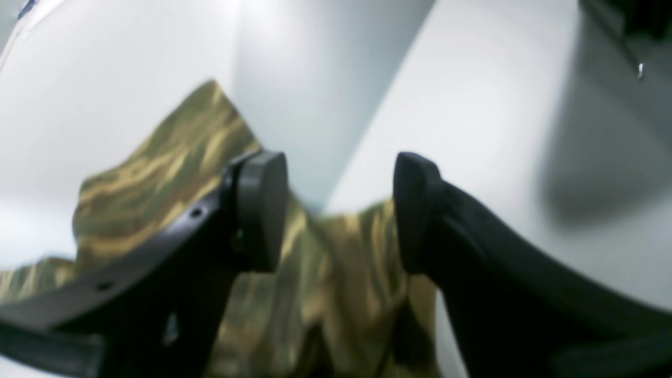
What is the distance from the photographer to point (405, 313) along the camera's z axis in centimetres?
14.2

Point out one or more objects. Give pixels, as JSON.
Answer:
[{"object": "cloth", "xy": [336, 284]}]

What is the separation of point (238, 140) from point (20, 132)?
38.1 centimetres

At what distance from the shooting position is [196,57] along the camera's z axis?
29.7 centimetres

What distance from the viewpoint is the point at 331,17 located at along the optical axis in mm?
250

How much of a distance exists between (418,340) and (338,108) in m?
0.160

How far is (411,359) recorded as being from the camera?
13.7 cm

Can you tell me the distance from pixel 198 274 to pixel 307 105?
181 millimetres

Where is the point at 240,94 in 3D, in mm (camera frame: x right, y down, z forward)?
(-86, -85, 258)

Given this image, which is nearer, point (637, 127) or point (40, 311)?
point (40, 311)

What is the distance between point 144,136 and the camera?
28.7cm

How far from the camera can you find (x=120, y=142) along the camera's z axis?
29.6 cm

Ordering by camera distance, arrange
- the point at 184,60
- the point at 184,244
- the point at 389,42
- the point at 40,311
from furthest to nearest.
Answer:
the point at 184,60, the point at 389,42, the point at 184,244, the point at 40,311

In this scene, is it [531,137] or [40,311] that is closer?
[40,311]

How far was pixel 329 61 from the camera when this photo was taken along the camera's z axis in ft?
0.772

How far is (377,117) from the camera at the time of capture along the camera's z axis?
20.4cm

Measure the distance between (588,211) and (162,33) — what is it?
426 mm

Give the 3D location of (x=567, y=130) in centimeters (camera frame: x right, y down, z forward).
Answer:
(13.0, -3.3, 16.1)
